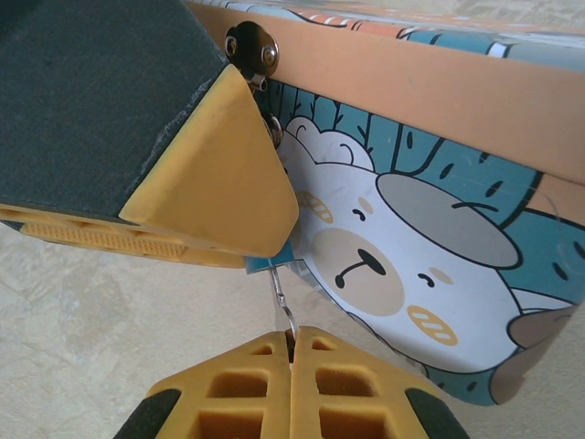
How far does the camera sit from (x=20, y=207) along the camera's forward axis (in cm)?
6.2

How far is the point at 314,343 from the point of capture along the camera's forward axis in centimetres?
8.4

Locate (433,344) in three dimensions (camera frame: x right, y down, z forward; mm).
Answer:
(33, 29, 83)

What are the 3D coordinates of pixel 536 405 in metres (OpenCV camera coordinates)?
(0.088, 0.067, 0.128)

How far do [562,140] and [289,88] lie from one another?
60 millimetres

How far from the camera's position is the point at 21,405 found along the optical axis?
19.5 centimetres

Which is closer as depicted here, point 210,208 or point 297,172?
point 210,208

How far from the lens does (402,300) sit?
85 millimetres

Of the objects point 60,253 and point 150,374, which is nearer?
point 150,374

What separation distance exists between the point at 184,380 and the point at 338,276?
48 mm

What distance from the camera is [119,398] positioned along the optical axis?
179mm

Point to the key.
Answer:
(283, 301)

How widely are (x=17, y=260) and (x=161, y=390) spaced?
10.89 inches

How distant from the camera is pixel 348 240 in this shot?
0.300 ft

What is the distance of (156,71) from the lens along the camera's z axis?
0.067 meters

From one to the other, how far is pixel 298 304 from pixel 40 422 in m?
0.148

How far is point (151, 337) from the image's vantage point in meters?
0.194

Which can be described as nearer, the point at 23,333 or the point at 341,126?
the point at 341,126
